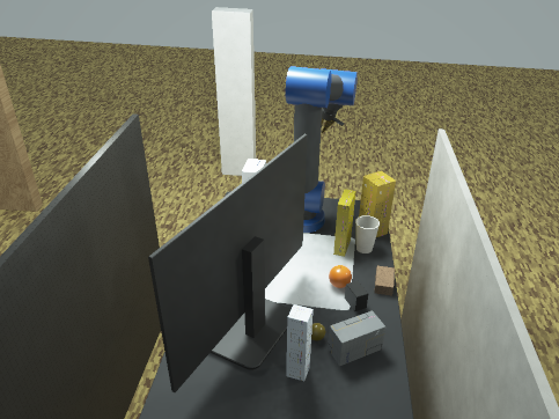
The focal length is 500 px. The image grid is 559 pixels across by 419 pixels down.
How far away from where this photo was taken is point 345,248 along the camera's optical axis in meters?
1.507

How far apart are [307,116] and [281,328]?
1.952 feet

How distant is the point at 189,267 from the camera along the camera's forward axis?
36.95 inches

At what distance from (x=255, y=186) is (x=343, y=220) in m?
0.455

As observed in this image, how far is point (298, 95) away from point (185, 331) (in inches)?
28.30

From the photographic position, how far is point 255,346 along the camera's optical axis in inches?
47.90

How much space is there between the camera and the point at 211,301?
104.9 cm

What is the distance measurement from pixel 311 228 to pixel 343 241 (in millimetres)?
155

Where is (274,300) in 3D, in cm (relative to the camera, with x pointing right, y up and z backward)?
(-1.2, -25.0, -136.6)

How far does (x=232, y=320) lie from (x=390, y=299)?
0.470 m

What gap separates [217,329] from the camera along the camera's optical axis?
3.633 ft

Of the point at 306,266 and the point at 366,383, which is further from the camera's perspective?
the point at 306,266

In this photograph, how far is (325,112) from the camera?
1661 millimetres

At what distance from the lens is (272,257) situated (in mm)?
1268

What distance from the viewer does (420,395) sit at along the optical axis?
1639mm

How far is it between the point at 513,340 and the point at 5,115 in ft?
8.383

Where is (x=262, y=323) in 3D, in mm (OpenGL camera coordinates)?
(-43, -288, -1259)

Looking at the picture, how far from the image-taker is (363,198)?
5.161 ft

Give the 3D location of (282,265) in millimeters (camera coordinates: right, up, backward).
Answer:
(10, -152, -1345)
